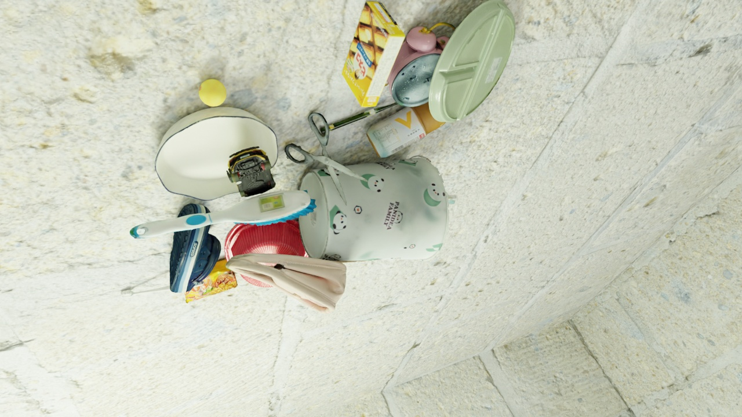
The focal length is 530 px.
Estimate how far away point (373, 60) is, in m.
0.82
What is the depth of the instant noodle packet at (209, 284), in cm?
122.3
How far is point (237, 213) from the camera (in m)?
0.92
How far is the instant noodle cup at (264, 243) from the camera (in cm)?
116.1
